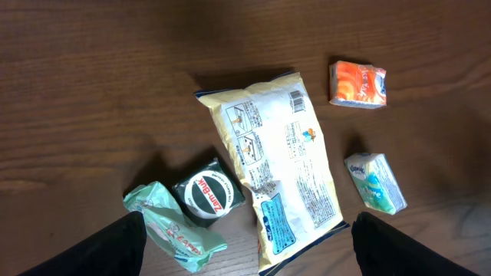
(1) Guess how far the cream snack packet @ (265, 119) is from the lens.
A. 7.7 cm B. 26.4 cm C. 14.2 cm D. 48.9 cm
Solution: B.
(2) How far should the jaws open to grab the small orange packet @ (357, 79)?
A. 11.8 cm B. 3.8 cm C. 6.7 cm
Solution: C.
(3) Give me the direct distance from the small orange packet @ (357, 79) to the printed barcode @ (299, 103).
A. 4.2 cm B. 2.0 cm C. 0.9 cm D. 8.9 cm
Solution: D.
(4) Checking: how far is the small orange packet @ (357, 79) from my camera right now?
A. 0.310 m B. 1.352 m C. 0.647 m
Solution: A.
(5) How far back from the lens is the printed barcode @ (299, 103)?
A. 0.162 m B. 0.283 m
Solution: B.
